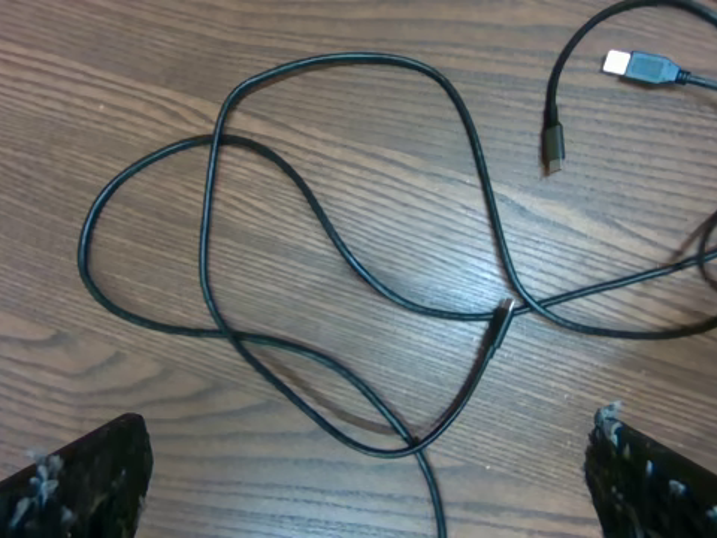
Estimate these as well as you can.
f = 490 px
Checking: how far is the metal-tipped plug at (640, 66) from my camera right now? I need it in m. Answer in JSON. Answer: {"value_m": 0.287}
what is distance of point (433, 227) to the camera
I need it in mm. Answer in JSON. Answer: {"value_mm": 291}
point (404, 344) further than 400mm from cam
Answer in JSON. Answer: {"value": false}
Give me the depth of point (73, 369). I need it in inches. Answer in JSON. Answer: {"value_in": 11.5}
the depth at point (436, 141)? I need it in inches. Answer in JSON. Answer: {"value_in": 11.7}
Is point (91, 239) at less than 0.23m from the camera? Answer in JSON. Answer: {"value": false}
